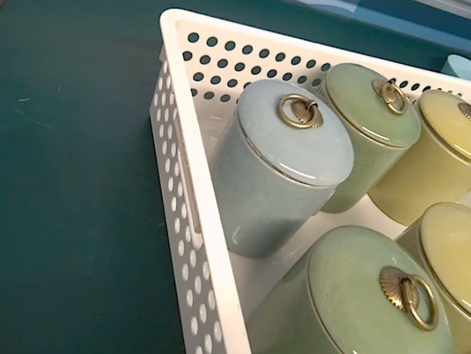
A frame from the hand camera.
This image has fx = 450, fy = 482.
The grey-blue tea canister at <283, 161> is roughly 0.07 m across.
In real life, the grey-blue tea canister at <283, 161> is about 0.10 m long.
